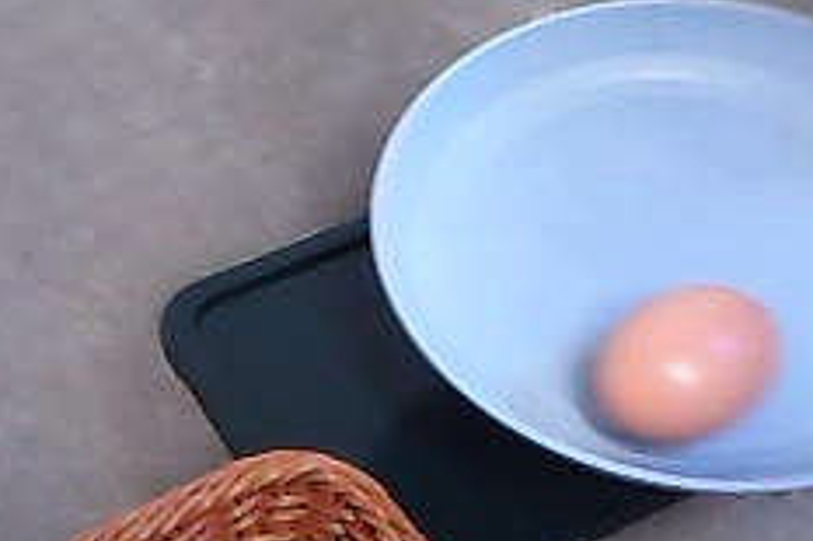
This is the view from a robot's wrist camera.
Would you mind estimating how wide the pinkish egg is? No need to be exact. Say it as you would aloud.

fifty-seven millimetres

Is the black tray nearer to the camera than the pinkish egg, or the other way round?

the pinkish egg

